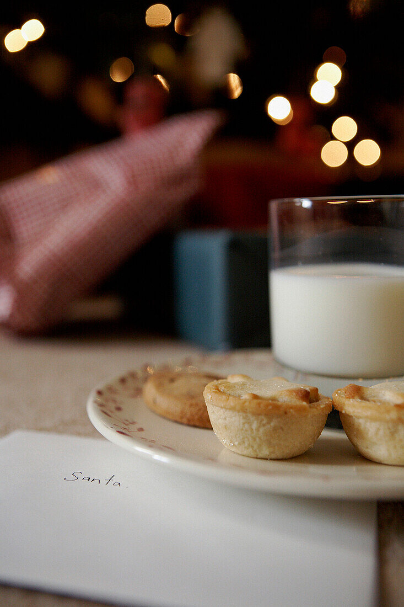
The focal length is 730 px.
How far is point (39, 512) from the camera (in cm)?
31.9
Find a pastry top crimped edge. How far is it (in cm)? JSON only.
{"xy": [269, 404], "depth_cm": 32.1}
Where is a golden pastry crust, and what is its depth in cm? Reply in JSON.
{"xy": [265, 415], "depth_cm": 32.1}
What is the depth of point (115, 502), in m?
0.328
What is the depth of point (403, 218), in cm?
40.6
